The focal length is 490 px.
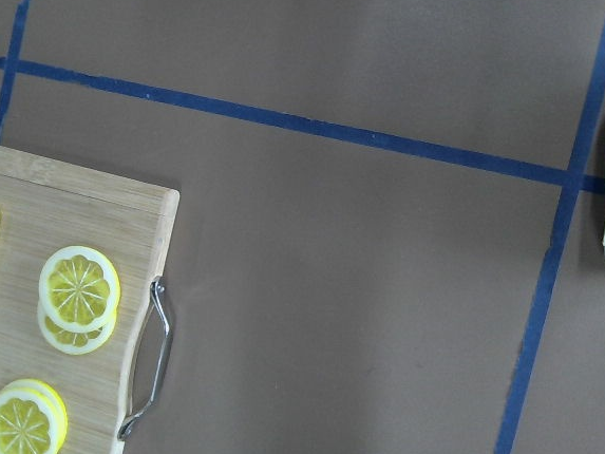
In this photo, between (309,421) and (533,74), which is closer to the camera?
(533,74)

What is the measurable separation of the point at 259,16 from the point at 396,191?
15.1cm

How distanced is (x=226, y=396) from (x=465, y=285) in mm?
179

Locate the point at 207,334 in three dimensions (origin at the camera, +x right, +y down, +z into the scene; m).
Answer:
(-0.067, 0.075, 0.344)

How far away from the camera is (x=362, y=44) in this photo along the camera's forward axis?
320mm

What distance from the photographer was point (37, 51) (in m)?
0.357

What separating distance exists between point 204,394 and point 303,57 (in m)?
0.243

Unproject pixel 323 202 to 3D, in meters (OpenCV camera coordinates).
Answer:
(0.014, -0.017, 0.328)

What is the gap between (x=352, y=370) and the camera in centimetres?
32.9

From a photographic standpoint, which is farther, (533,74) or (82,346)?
(82,346)

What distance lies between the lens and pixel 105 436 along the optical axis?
34.2 centimetres

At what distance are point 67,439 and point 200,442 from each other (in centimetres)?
9.4

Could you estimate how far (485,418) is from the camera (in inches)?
12.45

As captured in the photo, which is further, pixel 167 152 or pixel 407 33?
pixel 167 152

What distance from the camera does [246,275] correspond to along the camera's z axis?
13.31 inches

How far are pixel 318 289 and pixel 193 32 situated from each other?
0.198 meters

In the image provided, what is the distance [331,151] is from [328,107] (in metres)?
0.030

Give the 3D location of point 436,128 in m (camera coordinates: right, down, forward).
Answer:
(0.086, -0.064, 0.314)

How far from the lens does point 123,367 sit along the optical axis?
1.107 ft

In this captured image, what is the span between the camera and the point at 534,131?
0.305m

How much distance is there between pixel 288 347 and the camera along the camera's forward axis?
0.335m
